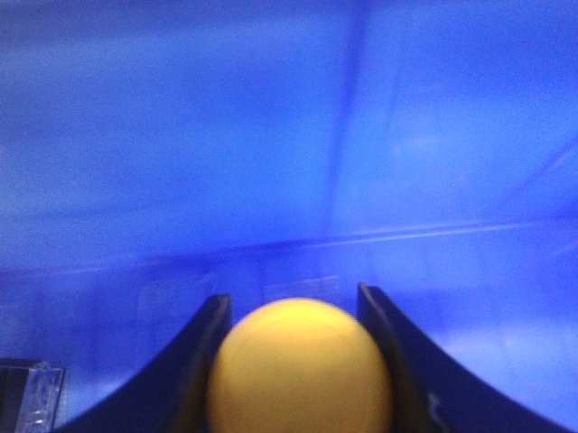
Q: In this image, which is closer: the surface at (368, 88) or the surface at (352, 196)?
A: The surface at (368, 88)
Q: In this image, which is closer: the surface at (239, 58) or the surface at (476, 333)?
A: The surface at (239, 58)
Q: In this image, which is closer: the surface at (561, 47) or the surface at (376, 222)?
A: The surface at (561, 47)
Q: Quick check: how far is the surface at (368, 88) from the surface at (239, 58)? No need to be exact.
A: Around 3 cm
